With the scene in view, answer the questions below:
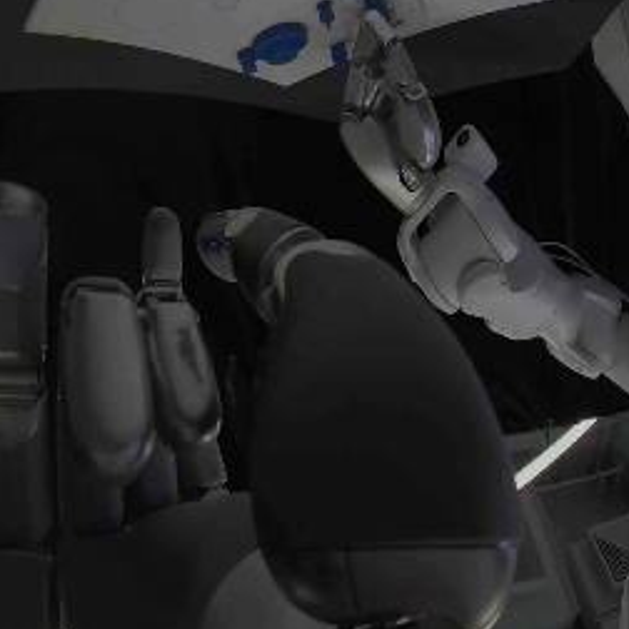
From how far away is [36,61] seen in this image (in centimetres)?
18.9

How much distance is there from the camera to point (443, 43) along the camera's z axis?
1.429 feet

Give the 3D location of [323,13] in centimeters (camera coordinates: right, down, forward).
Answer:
(2.1, -23.2, 27.7)

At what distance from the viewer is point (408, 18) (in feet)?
1.076

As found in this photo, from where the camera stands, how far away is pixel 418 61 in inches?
19.59

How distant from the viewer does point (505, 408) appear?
1.351 meters

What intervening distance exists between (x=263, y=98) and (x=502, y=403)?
4.470 ft

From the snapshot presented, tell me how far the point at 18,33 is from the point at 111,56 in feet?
0.338

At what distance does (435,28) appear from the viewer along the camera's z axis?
0.379 meters

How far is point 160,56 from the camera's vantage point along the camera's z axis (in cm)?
28.3

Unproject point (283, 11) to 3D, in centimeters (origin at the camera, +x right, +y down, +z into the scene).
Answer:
(-1.8, -23.4, 27.1)

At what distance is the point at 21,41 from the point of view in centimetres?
15.7

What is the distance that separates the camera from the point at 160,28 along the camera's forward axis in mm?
231

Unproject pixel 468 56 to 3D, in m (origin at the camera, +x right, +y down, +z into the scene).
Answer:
(0.286, -0.347, 0.496)
